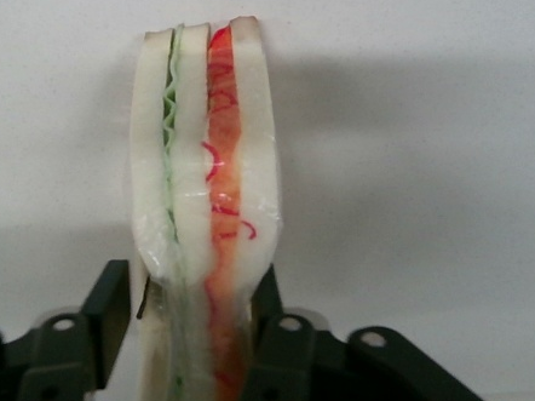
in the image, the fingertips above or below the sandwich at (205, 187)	below
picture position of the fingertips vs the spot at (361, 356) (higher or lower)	higher
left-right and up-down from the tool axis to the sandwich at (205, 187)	right by 1 cm, up by 4 cm
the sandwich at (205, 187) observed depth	14 cm
